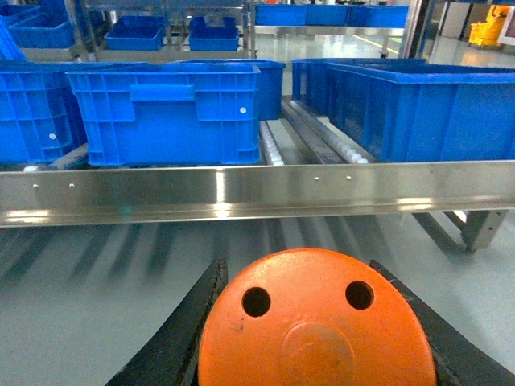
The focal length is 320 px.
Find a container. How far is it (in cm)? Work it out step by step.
Position in the image: (183, 112)
Edges: (82, 114), (257, 112)
Span in pixels = √((257 - 82)² + (114 - 112)²) = 175 px
Actual span ≈ 29.8 cm
Depth = focal length × actual span / span in pixels = 320 × 29.8 / 175 = 54.5 cm
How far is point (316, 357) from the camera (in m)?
0.06
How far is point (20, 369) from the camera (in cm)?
63.2
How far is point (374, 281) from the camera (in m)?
0.07
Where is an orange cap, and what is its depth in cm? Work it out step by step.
Position in the image: (308, 317)
Edges: (208, 317), (415, 317)
Span in pixels = 415 - 208 = 207 px
Actual span ≈ 4.4 cm
Depth = focal length × actual span / span in pixels = 320 × 4.4 / 207 = 6.8 cm
